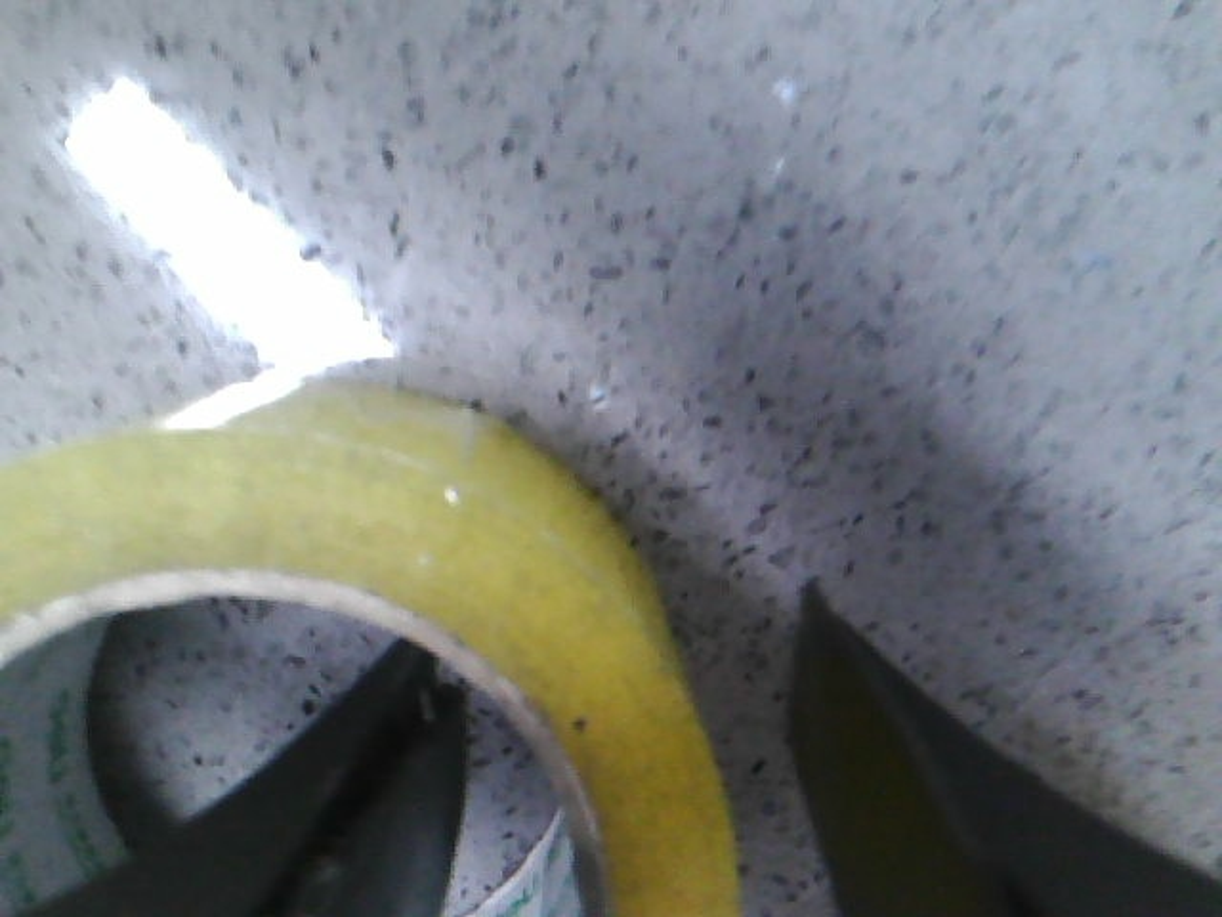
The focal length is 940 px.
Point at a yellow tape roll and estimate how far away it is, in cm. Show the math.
Location: (375, 505)
Endpoints: (52, 453), (701, 730)
Apparent size = √((701 - 52)² + (730 - 453)²) = 706 px
Physical size ≈ 7.3 cm
Distance = focal length · physical size / apparent size = 940 · 7.3 / 706 = 9.7 cm
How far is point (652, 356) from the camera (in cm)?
14.4
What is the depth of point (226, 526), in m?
0.096
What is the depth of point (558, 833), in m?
0.152
